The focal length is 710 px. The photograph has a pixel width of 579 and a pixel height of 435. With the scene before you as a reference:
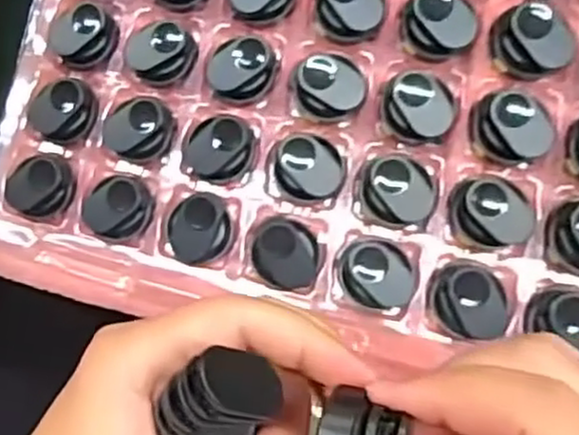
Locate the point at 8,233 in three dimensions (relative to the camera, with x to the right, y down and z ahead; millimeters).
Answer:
(-129, 7, 312)

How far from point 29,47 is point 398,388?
0.232 meters

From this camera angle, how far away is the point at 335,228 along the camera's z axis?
12.29 inches

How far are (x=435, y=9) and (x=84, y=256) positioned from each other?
7.18 inches

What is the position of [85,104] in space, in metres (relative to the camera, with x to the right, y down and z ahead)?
(-0.093, -0.051, 0.313)

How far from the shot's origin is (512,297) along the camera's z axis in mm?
310

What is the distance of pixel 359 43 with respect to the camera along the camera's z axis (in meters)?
0.320

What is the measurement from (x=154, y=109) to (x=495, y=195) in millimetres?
141

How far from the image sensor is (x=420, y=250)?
312 mm

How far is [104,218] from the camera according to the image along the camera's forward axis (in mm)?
302

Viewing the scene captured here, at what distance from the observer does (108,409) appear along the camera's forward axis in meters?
0.204

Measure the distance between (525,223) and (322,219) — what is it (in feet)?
0.255

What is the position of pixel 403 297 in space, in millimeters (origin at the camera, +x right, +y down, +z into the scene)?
(43, 32, 305)

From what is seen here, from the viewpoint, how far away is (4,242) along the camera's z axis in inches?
12.34

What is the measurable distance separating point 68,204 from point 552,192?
0.201 m

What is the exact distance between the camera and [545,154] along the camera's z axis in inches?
12.35

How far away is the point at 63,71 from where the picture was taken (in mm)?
320
